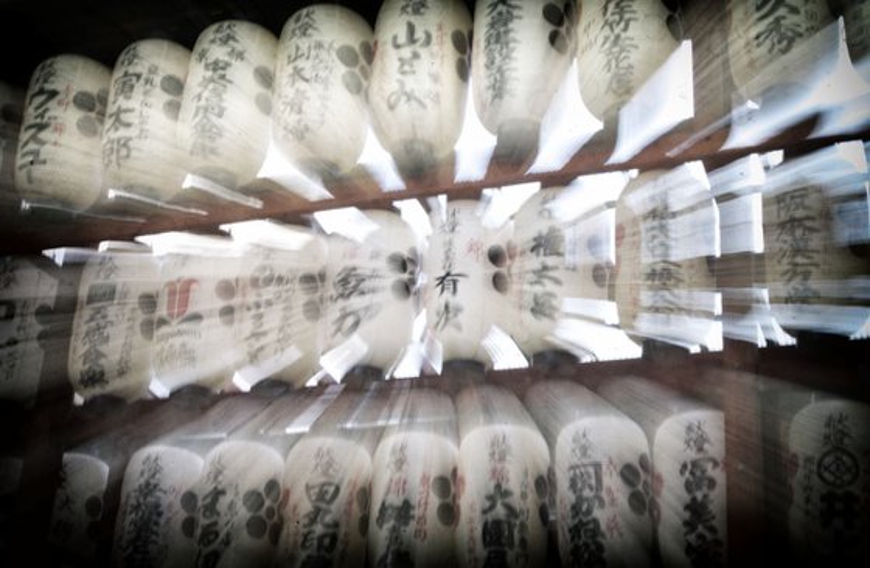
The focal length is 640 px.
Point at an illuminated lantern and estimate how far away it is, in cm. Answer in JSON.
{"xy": [323, 87], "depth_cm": 161.0}
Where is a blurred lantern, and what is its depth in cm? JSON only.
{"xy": [229, 103], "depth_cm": 167.1}
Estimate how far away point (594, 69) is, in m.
1.47
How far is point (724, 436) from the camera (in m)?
1.40
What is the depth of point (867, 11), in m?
1.36
